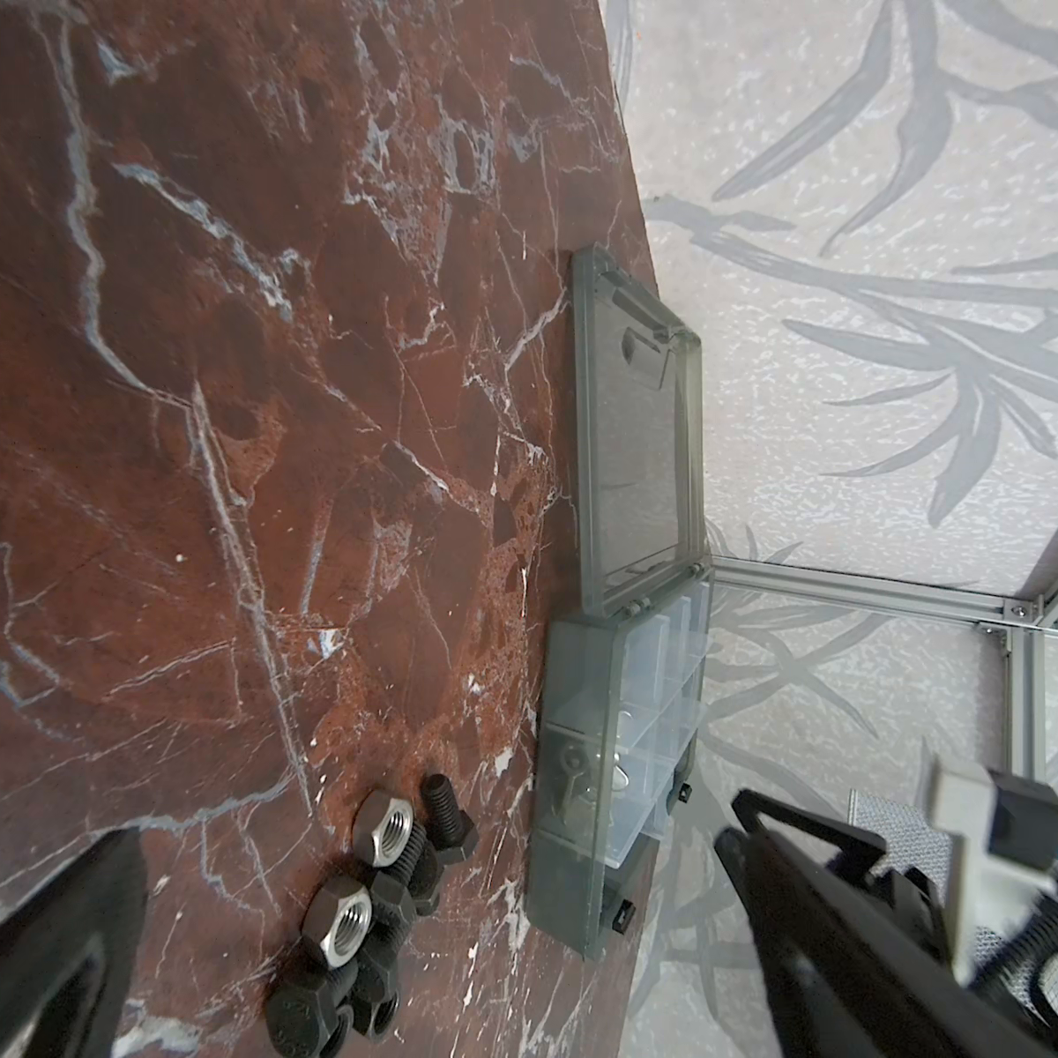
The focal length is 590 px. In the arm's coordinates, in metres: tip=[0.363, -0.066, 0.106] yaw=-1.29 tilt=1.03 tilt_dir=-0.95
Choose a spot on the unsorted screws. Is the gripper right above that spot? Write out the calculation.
Unsorted screws: pixel (444, 812)
Spot straight below the gripper: (110, 711)
Error right in the image ≈ 0.131 m
Error up in the image ≈ -0.096 m
Image right, in the arm's axes = (cos(yaw), sin(yaw)) = (cos(-1.29), sin(-1.29)) = (0.277, -0.961)
Image up, in the arm's axes = (-sin(yaw), cos(yaw)) = (0.961, 0.277)
Move = error right · image right + error up · image up = 0.131 · (0.277, -0.961) + (-0.096) · (0.961, 0.277) = (-0.056, -0.152) m
New position = tip + move = (0.363, -0.066) + (-0.056, -0.152) = (0.307, -0.218) m
Length of the move = √((-0.056)² + (-0.152)²) = 0.162 m
Lined up (within 0.02 m)? 0.162 ≥ 0.02, so no
